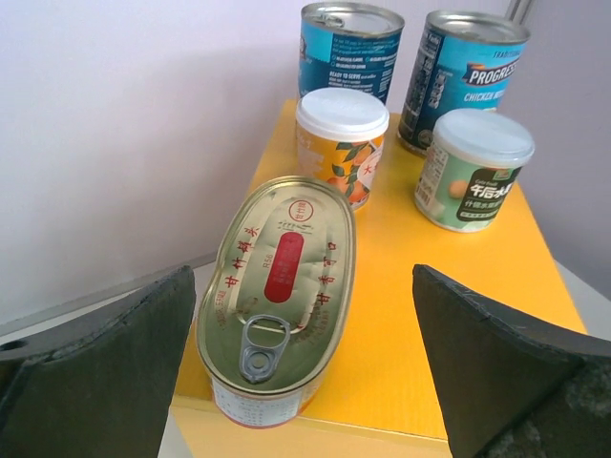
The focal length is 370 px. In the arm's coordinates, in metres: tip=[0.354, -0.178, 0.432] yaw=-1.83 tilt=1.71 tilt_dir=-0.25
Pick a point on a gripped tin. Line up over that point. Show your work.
Gripped tin: pixel (277, 301)
Where the gripper would land: (299, 324)
Gap right in the image ≈ -0.012 m
Gap up in the image ≈ 0.013 m
Image right, in the arm's axes = (cos(yaw), sin(yaw)) = (cos(-1.83), sin(-1.83)) = (-0.256, -0.967)
Image up, in the arm's axes = (-sin(yaw), cos(yaw)) = (0.967, -0.256)
Move = gap right * image right + gap up * image up = -0.012 * (-0.256, -0.967) + 0.013 * (0.967, -0.256) = (0.016, 0.008) m
New position = tip + move = (0.354, -0.178) + (0.016, 0.008) = (0.370, -0.170) m
Distance to move = sqrt(0.016^2 + 0.008^2) = 0.018 m
Lined up before the move (within 0.02 m)? 0.018 < 0.02, so yes
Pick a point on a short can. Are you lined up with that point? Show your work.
Short can: pixel (480, 148)
Where the gripper would land: (299, 324)
Gap right in the image ≈ 0.116 m
Gap up in the image ≈ 0.117 m
Image right, in the arm's axes = (cos(yaw), sin(yaw)) = (cos(-1.83), sin(-1.83)) = (-0.256, -0.967)
Image up, in the arm's axes = (-sin(yaw), cos(yaw)) = (0.967, -0.256)
Move = gap right * image right + gap up * image up = 0.116 * (-0.256, -0.967) + 0.117 * (0.967, -0.256) = (0.083, -0.142) m
New position = tip + move = (0.354, -0.178) + (0.083, -0.142) = (0.437, -0.320) m
Distance to move = sqrt(0.083^2 + (-0.142)^2) = 0.164 m
Lined up (within 0.02 m)? 0.164 >= 0.02, so no
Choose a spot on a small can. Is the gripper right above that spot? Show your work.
Small can: pixel (348, 43)
Where the gripper would land: (299, 324)
Gap right in the image ≈ 0.032 m
Gap up in the image ≈ 0.203 m
Image right, in the arm's axes = (cos(yaw), sin(yaw)) = (cos(-1.83), sin(-1.83)) = (-0.256, -0.967)
Image up, in the arm's axes = (-sin(yaw), cos(yaw)) = (0.967, -0.256)
Move = gap right * image right + gap up * image up = 0.032 * (-0.256, -0.967) + 0.203 * (0.967, -0.256) = (0.188, -0.083) m
New position = tip + move = (0.354, -0.178) + (0.188, -0.083) = (0.542, -0.261) m
Distance to move = sqrt(0.188^2 + (-0.083)^2) = 0.206 m
Lined up (within 0.02 m)? 0.206 >= 0.02, so no
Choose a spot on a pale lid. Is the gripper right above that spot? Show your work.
Pale lid: pixel (336, 114)
Where the gripper would land: (299, 324)
Gap right in the image ≈ 0.022 m
Gap up in the image ≈ 0.144 m
Image right, in the arm's axes = (cos(yaw), sin(yaw)) = (cos(-1.83), sin(-1.83)) = (-0.256, -0.967)
Image up, in the arm's axes = (-sin(yaw), cos(yaw)) = (0.967, -0.256)
Move = gap right * image right + gap up * image up = 0.022 * (-0.256, -0.967) + 0.144 * (0.967, -0.256) = (0.134, -0.058) m
New position = tip + move = (0.354, -0.178) + (0.134, -0.058) = (0.488, -0.236) m
Distance to move = sqrt(0.134^2 + (-0.058)^2) = 0.146 m
Lined up (within 0.02 m)? 0.146 >= 0.02, so no
